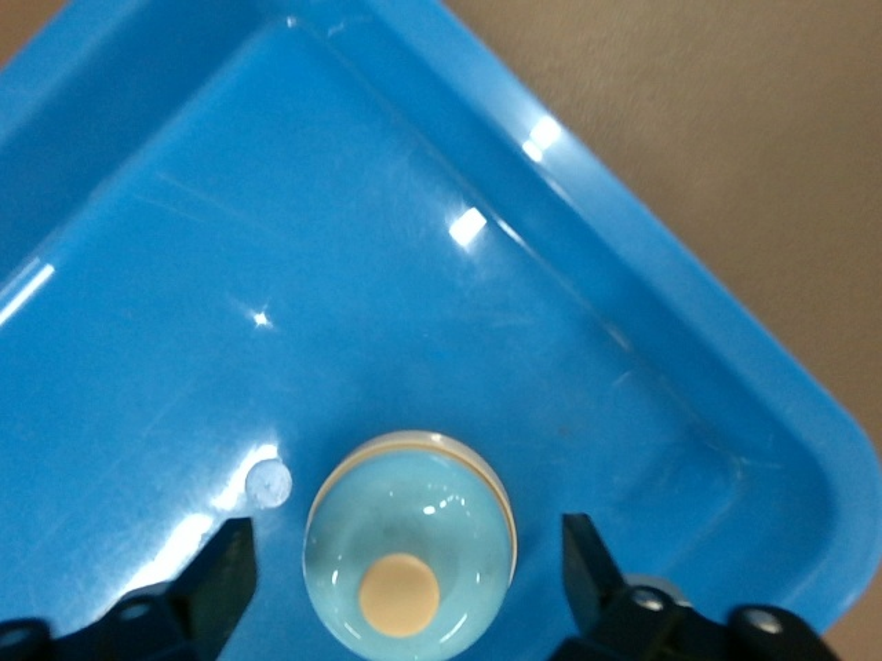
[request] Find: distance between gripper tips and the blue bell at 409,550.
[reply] about 0.028 metres
